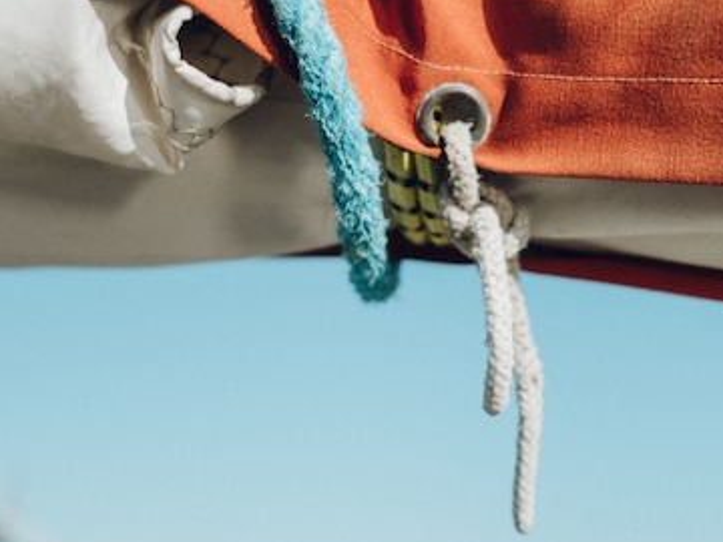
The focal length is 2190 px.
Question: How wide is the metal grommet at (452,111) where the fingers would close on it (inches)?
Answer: 1.0 in.

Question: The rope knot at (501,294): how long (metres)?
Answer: 0.138 m.

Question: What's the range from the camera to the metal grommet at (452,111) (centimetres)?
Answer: 73.4 cm.

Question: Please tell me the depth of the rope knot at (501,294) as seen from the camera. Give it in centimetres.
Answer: 73.1 cm.

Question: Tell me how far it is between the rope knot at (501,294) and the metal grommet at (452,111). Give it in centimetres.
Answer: 6.3 cm.

